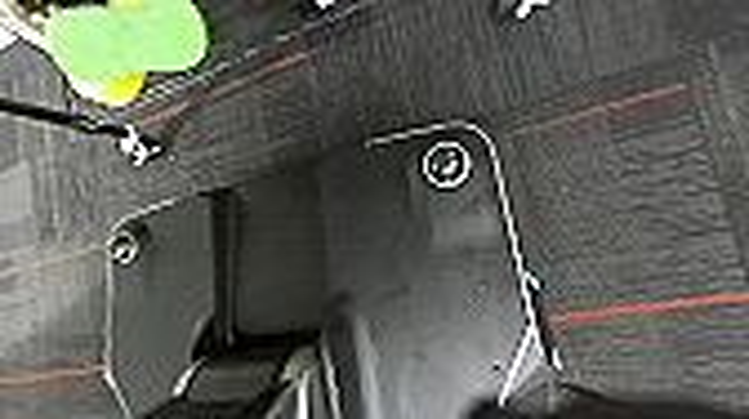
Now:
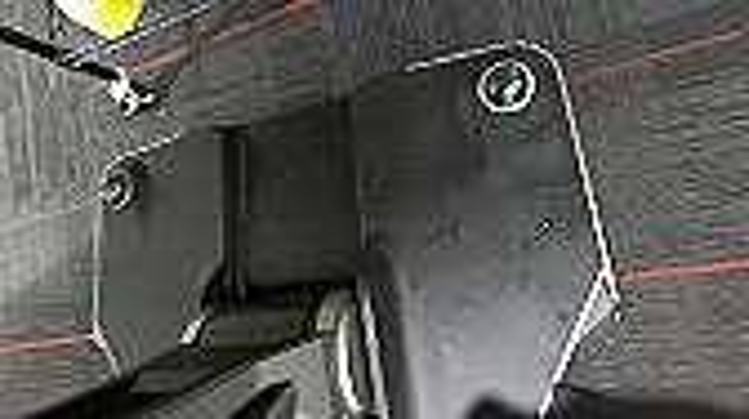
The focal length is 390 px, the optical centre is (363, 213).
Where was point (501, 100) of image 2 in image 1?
[443, 176]
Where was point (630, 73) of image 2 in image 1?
[587, 123]
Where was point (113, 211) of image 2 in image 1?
[121, 267]
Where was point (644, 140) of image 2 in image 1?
[602, 185]
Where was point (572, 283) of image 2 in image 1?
[505, 340]
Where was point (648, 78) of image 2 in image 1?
[604, 127]
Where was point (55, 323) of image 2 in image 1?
[79, 353]
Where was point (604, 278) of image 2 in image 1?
[532, 336]
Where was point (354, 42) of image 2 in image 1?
[337, 95]
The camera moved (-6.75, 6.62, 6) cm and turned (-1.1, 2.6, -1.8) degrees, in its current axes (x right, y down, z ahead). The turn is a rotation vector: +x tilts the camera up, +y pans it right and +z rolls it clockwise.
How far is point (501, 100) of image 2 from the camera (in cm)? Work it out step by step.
Match in image 1: (443, 176)
Lens distortion: small
Without the rotation = (443, 176) rotated by (1.1, -2.6, 1.8) degrees = (426, 171)
Disparity in x = 426 - 501 = -75 px
Pixels from centre = 426 - 363 = 63 px
Depth = (focal length × move right - pixels from centre × move ahead) / disparity = (390 × (-6.75) - 63 × 6) / (-75) = (-2632.5 - 378) / (-75) = -3010.5 / (-75) = 40.1 cm
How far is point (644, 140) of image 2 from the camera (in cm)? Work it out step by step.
Match in image 1: (602, 185)
Lens distortion: small
Without the rotation = (602, 185) rotated by (1.1, -2.6, 1.8) degrees = (579, 185)
Disparity in x = 579 - 644 = -65 px
Pixels from centre = 579 - 363 = 216 px
Depth = (focal length × move right - pixels from centre × move ahead) / disparity = (390 × (-6.75) - 216 × 6) / (-65) = (-2632.5 - 1296) / (-65) = -3928.5 / (-65) = 60.4 cm
